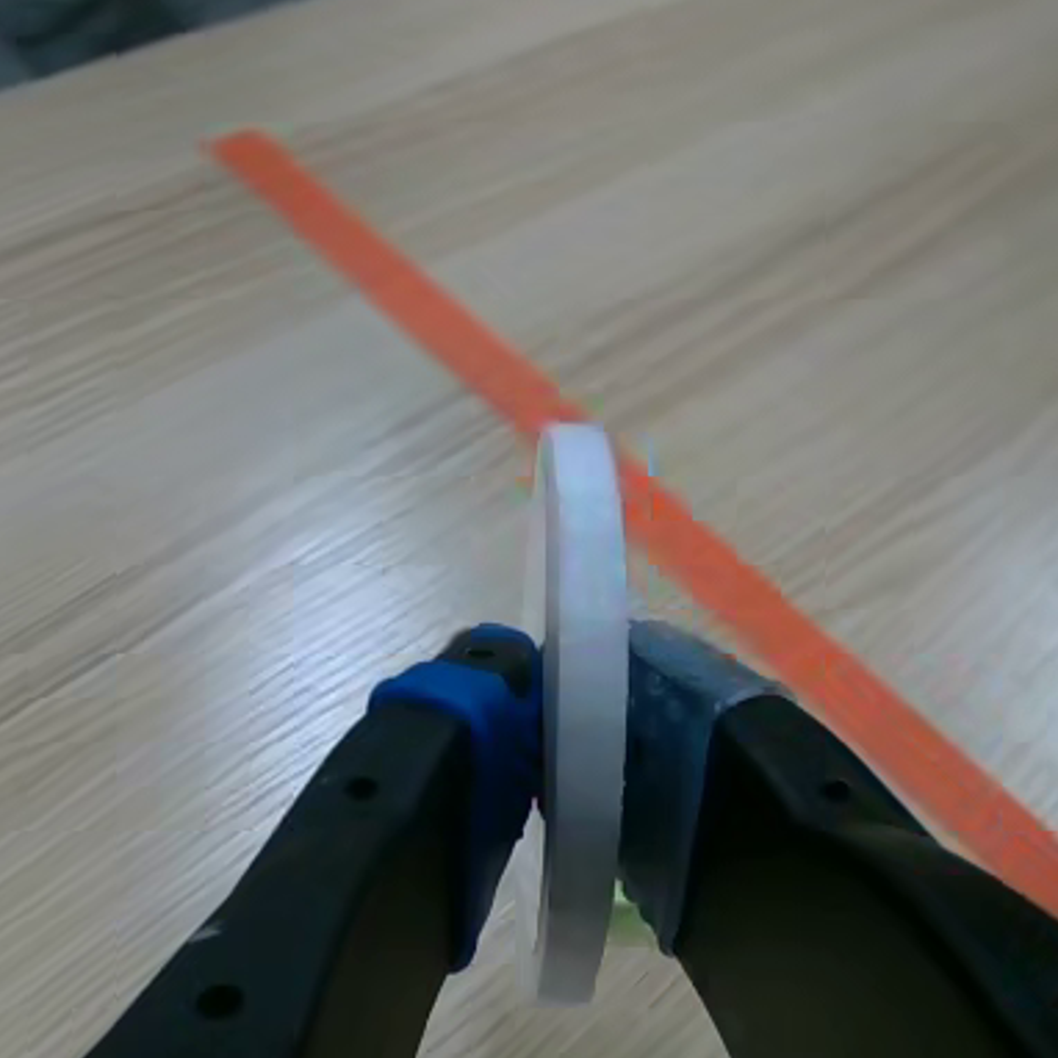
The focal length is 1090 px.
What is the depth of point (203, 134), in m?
0.363
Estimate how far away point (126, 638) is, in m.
0.253
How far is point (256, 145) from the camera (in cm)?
36.2
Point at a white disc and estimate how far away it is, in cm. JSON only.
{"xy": [577, 558], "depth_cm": 10.8}
